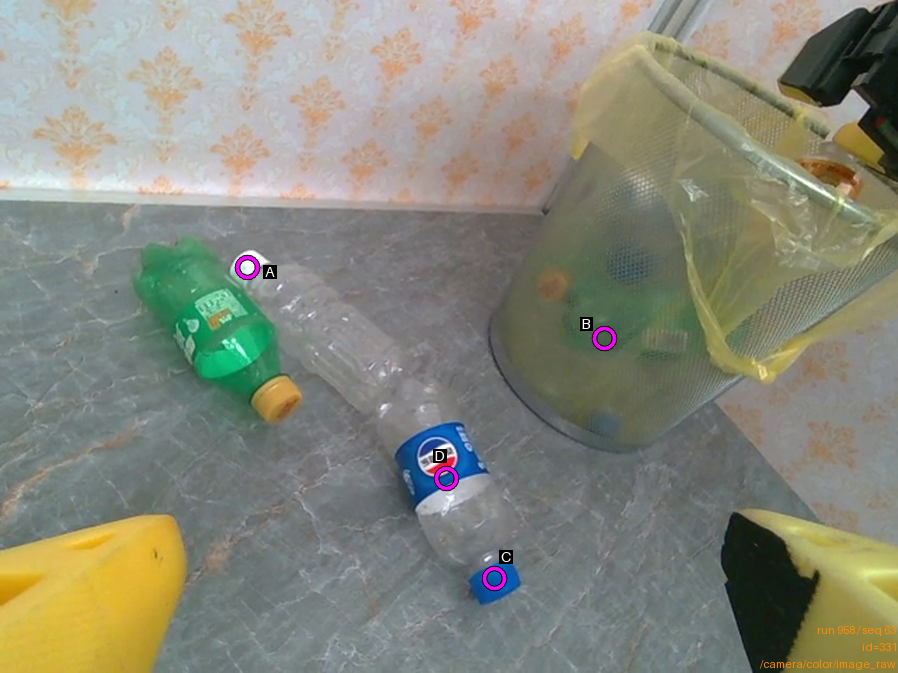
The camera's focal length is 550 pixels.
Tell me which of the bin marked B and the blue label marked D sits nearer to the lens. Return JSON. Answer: {"estimate": "blue label"}
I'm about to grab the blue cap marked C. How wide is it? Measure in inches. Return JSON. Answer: {"estimate_in": 0.8}
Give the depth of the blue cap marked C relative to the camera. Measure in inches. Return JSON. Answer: {"estimate_in": 13.4}
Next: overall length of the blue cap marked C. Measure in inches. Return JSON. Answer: {"estimate_in": 1.2}
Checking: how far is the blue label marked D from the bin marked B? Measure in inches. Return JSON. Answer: {"estimate_in": 6.8}
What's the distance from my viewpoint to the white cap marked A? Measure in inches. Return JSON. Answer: {"estimate_in": 17.4}
